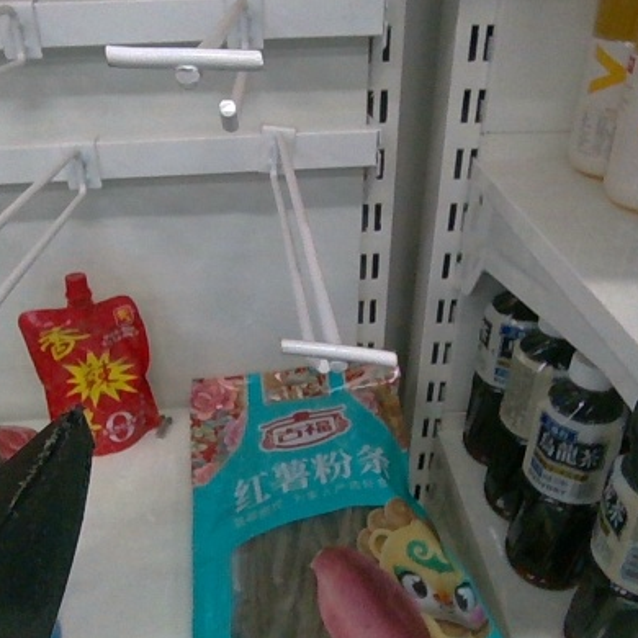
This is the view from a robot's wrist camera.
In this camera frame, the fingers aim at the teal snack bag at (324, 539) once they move down.
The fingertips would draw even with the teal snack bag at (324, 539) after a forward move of twenty-three centimetres.
